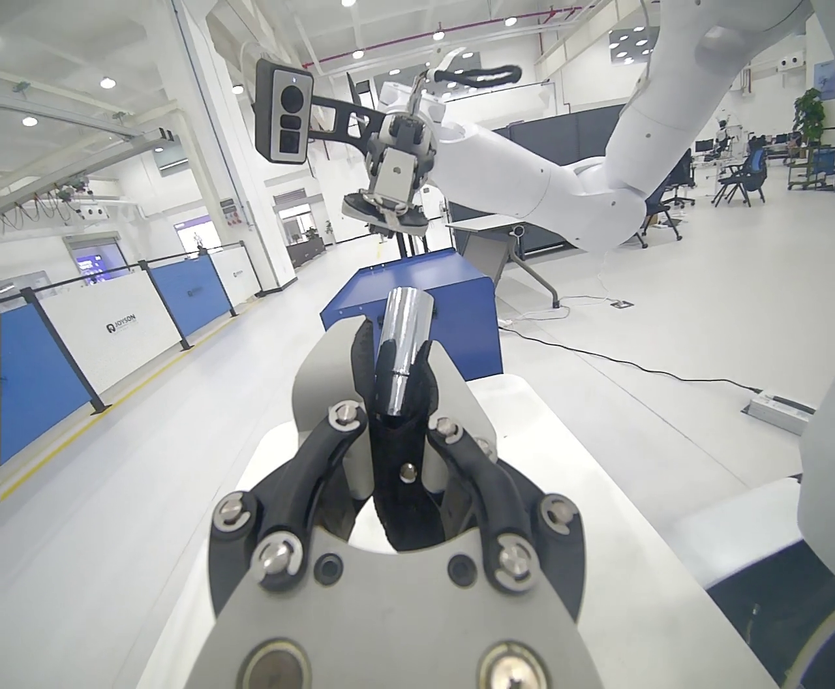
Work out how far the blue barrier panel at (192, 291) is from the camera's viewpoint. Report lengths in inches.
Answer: 173.2 inches
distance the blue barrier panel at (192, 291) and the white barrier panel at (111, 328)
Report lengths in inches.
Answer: 58.3 inches
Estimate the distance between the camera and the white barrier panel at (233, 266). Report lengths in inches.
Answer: 217.7 inches
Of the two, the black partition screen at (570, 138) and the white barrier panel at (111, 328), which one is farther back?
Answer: The black partition screen
